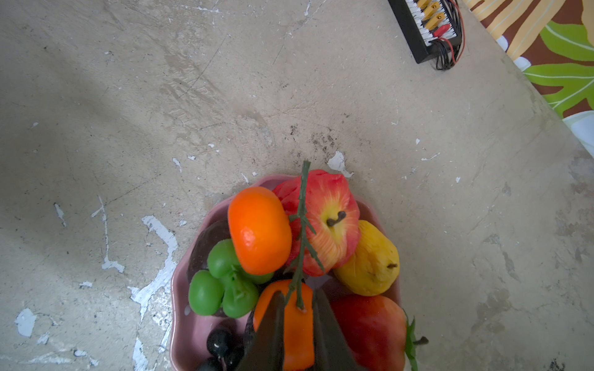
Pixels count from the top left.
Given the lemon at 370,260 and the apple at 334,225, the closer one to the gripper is the apple.
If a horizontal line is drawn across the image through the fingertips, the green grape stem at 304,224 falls above it.
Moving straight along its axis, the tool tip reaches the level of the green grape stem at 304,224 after 1.4 inches.
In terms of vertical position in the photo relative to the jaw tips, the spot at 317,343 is further down.
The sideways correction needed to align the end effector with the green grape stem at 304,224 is 0.2 inches right.
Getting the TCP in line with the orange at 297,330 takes 0.0 inches right and 0.8 inches down.
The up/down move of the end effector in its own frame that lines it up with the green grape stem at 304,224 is 0.6 inches up.
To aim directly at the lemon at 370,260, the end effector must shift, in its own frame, down.
